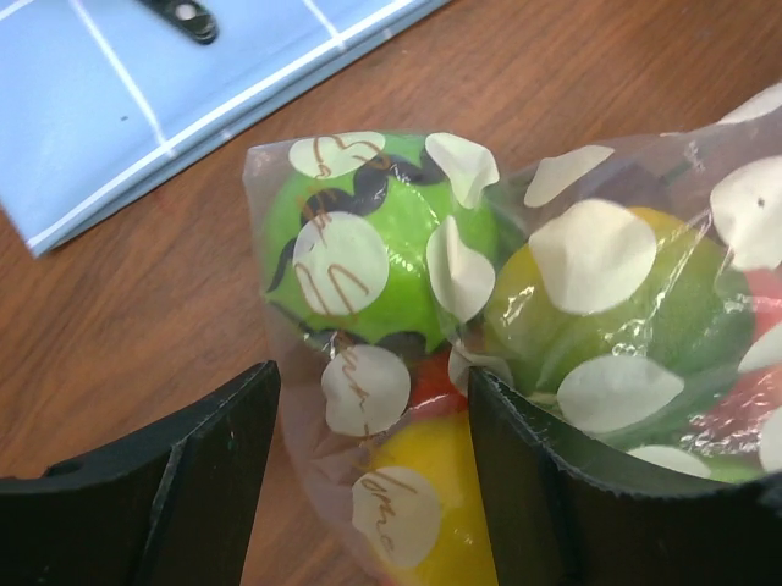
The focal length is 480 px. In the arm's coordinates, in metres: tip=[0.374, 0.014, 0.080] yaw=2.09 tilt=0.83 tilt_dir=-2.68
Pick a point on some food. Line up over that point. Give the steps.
Food: pixel (417, 506)
Where the gripper would land: (372, 375)
Gap right in the picture ≈ 0.014 m
Gap up in the picture ≈ -0.037 m
Picture right, in the arm's axes = (cos(yaw), sin(yaw)) = (cos(2.09), sin(2.09)) = (-0.496, 0.868)
Picture up, in the arm's axes = (-sin(yaw), cos(yaw)) = (-0.868, -0.496)
Move = gap right × picture right + gap up × picture up = 0.014 × (-0.496, 0.868) + (-0.037) × (-0.868, -0.496) = (0.025, 0.031) m
New position = tip + move = (0.374, 0.014) + (0.025, 0.031) = (0.399, 0.045) m
Distance to move = √(0.025² + 0.031²) = 0.040 m
Lined up before moving (within 0.02 m)? 0.040 ≥ 0.02, so no
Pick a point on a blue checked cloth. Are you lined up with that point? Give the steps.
Blue checked cloth: pixel (115, 103)
Where the gripper would land: (372, 375)
Gap right in the picture ≈ -0.105 m
Gap up in the picture ≈ 0.104 m
Picture right, in the arm's axes = (cos(yaw), sin(yaw)) = (cos(2.09), sin(2.09)) = (-0.496, 0.868)
Picture up, in the arm's axes = (-sin(yaw), cos(yaw)) = (-0.868, -0.496)
Move = gap right × picture right + gap up × picture up = -0.105 × (-0.496, 0.868) + 0.104 × (-0.868, -0.496) = (-0.038, -0.143) m
New position = tip + move = (0.374, 0.014) + (-0.038, -0.143) = (0.336, -0.129) m
Distance to move = √((-0.038)² + (-0.143)²) = 0.148 m
Lined up (within 0.02 m)? 0.148 ≥ 0.02, so no
